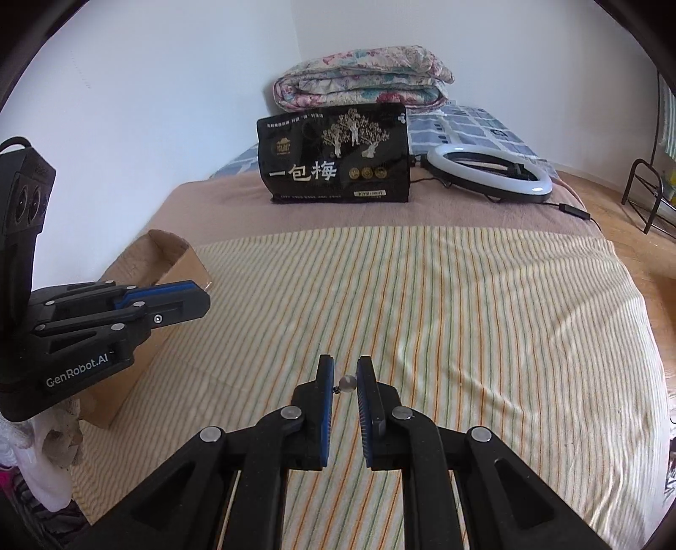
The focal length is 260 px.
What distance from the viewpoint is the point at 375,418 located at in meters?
0.077

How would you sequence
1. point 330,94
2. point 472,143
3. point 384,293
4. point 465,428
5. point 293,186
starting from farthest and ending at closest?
point 330,94, point 472,143, point 293,186, point 384,293, point 465,428

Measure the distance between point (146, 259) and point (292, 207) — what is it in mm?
261

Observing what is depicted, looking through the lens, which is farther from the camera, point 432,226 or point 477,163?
point 477,163

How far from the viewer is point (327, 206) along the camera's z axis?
38.5 cm

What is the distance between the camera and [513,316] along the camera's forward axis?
0.673 ft

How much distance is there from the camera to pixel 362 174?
34.1 centimetres

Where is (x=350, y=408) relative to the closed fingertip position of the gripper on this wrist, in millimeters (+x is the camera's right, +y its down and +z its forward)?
(6, 50, 55)

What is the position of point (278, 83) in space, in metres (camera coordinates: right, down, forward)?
(-0.263, -0.881, 0.800)

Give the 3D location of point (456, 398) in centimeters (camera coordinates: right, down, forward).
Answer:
(8.7, 7.9, 17.2)

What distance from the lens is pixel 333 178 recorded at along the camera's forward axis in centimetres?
36.1

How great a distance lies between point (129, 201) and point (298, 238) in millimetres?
506

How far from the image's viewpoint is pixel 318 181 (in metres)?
0.369

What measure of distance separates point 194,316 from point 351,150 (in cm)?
31.0

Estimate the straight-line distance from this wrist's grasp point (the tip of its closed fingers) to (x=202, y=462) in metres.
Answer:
0.086

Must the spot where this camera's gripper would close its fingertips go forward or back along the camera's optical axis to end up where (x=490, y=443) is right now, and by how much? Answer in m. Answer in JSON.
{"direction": "back", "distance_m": 0.069}

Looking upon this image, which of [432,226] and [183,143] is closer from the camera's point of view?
[432,226]

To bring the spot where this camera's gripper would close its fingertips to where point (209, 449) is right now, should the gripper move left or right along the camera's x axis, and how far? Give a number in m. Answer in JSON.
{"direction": "left", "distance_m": 0.040}

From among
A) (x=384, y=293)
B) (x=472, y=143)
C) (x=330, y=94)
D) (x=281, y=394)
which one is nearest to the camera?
(x=281, y=394)

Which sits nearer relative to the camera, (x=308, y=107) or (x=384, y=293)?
(x=384, y=293)

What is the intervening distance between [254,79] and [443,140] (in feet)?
2.673

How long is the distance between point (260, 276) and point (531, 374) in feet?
0.978

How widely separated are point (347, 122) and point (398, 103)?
77 mm

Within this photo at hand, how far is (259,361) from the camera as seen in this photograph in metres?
0.222

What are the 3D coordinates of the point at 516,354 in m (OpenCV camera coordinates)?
(0.150, 0.051, 0.182)

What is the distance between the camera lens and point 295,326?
242 millimetres

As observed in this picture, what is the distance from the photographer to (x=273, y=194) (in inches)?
16.41
